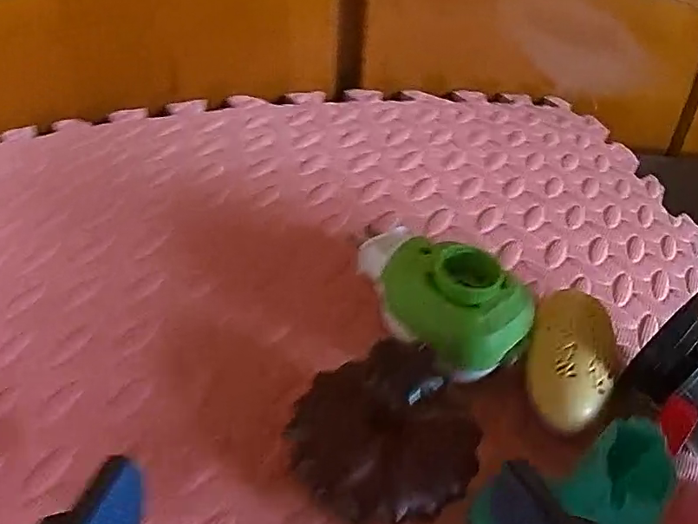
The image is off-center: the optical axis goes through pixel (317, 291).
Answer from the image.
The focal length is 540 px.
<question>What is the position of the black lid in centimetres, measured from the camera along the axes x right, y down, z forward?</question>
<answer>(14.3, 1.2, 17.6)</answer>
